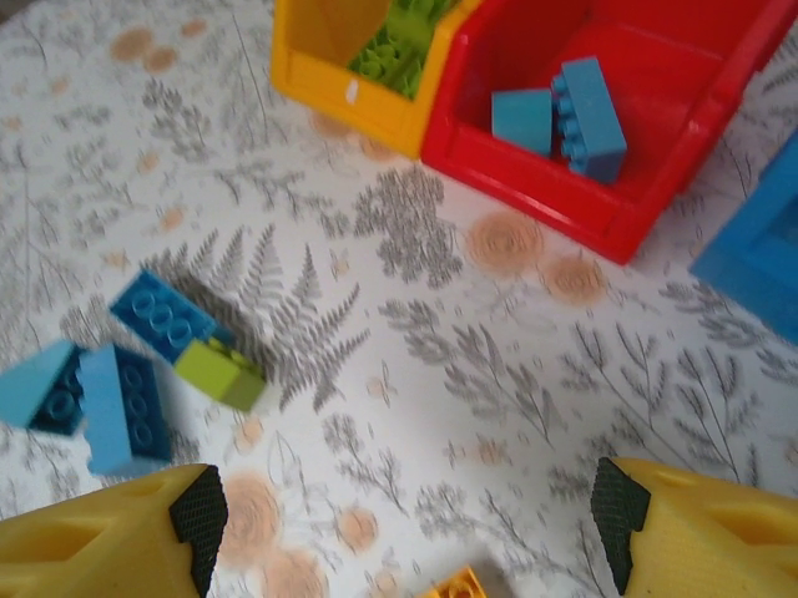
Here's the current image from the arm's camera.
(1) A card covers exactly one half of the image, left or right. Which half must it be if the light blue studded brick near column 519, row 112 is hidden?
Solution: Right
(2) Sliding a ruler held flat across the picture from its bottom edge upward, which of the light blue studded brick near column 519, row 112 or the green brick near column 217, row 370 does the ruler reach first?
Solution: The green brick
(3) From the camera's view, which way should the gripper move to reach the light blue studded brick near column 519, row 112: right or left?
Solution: Right
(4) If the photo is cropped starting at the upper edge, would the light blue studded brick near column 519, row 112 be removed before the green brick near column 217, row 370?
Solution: Yes
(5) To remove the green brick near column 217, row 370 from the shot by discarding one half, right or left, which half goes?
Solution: Left
